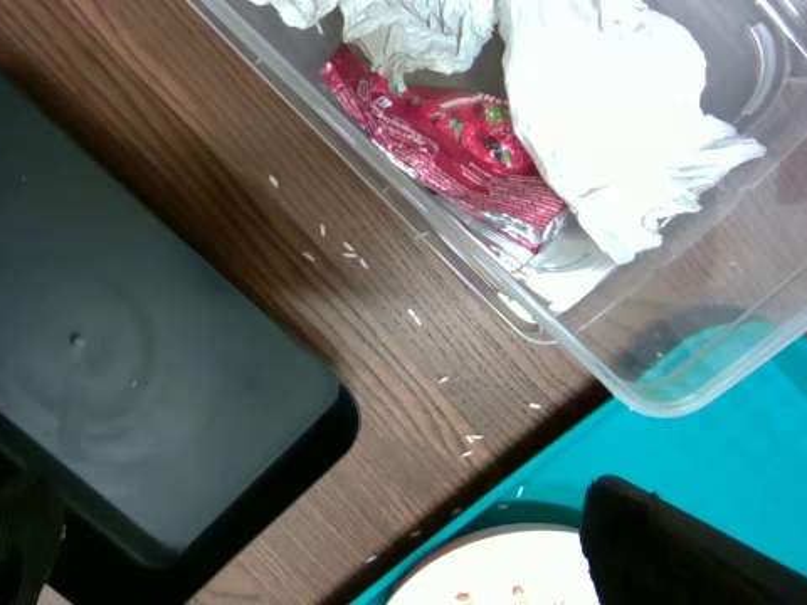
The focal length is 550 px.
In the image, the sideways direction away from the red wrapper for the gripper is left.
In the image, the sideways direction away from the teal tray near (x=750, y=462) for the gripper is left.
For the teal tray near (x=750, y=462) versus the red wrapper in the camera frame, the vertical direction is down.
